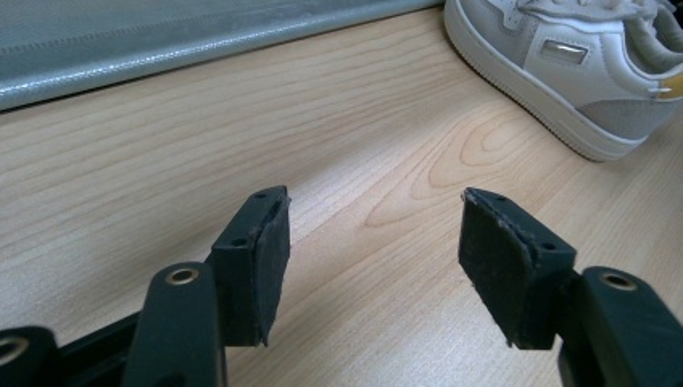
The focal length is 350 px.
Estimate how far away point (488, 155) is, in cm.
20.6
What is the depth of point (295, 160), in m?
0.162
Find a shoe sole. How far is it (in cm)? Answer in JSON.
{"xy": [593, 142], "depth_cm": 22.3}
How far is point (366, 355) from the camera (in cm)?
12.9
